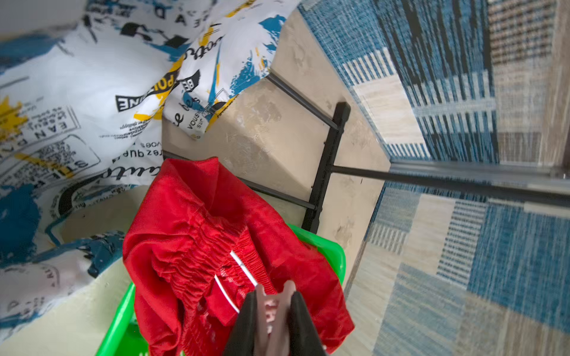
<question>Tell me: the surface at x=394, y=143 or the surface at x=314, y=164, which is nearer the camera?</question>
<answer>The surface at x=314, y=164.</answer>
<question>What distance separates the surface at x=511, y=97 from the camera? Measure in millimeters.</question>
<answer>373 millimeters.</answer>
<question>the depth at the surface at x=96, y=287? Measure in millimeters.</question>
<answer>252 millimeters.</answer>
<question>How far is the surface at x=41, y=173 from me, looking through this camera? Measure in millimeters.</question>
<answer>160 millimeters.</answer>
